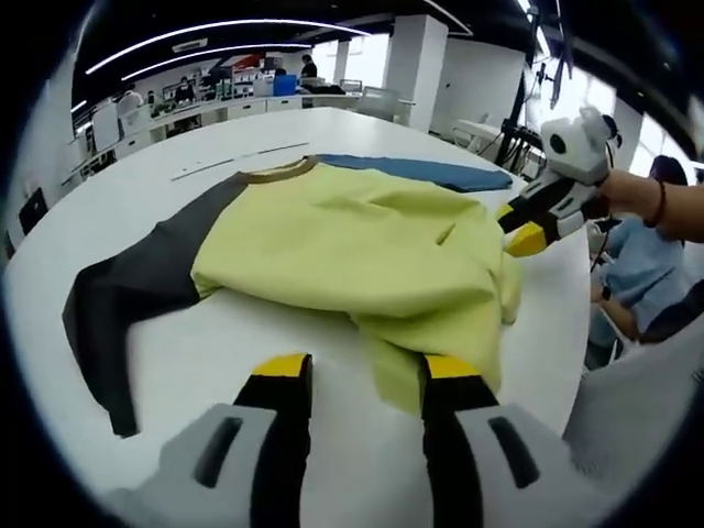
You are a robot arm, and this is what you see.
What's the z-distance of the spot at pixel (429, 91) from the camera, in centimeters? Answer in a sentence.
The z-distance from the camera to the spot at pixel (429, 91) is 337.6cm.
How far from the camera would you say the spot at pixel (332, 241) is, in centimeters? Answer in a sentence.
Seen from the camera, the spot at pixel (332, 241) lies at a depth of 19.0cm.
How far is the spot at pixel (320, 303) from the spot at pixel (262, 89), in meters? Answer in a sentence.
Measured in 3D, the distance from the spot at pixel (320, 303) to the spot at pixel (262, 89) is 2.864m.
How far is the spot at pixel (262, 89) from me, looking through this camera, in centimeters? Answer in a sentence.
The distance between the lens and the spot at pixel (262, 89) is 192.2cm.
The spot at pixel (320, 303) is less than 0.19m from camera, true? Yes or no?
Yes.
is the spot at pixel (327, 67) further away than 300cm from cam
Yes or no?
Yes.
